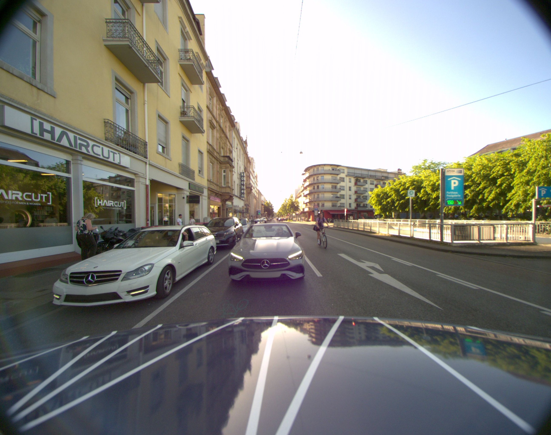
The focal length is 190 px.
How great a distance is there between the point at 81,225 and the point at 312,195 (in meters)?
60.9

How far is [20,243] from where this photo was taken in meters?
5.32

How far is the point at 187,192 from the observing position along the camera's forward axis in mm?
14662

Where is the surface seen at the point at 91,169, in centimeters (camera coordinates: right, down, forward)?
(-699, -188, 729)

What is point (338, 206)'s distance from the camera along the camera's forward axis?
61002mm

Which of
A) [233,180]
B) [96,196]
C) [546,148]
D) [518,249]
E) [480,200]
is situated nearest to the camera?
[518,249]

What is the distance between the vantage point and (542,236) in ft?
43.7

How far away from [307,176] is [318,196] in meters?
8.42

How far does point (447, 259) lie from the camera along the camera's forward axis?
776cm

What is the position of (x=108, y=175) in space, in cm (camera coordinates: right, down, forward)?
(-696, -182, 803)

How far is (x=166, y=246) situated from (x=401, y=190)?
31.8m

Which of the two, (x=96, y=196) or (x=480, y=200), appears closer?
(x=96, y=196)

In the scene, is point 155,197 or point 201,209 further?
point 201,209

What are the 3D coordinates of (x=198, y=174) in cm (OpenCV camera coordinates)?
(-677, -391, 1674)

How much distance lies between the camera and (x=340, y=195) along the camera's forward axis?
63456 mm

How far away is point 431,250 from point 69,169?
1521 centimetres

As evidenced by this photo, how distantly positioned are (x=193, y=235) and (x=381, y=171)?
78.8 meters

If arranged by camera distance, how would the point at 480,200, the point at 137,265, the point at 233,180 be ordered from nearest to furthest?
the point at 137,265 → the point at 480,200 → the point at 233,180

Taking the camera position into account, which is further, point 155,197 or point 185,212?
point 185,212

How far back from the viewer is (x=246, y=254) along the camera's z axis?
14.7ft

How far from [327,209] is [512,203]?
45.0 meters

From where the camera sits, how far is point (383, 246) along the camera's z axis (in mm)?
11104

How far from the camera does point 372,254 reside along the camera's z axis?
27.9ft
